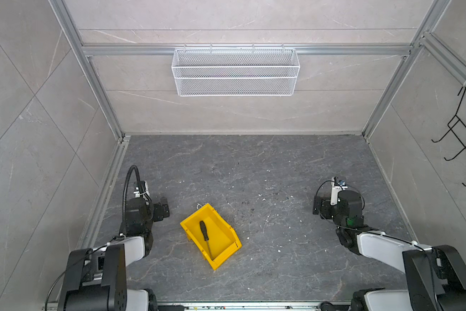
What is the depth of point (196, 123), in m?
1.239
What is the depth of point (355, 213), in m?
0.711
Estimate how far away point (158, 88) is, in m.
1.081
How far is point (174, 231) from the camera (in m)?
0.929
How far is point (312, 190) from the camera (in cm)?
103.8
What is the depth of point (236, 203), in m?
0.999
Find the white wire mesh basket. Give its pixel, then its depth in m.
(201, 75), 0.904 m
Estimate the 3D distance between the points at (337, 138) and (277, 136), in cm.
28.3
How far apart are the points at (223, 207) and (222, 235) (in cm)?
11.1
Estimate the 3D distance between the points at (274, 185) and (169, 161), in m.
0.466
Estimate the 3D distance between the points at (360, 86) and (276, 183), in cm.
53.2
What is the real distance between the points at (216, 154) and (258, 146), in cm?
19.9
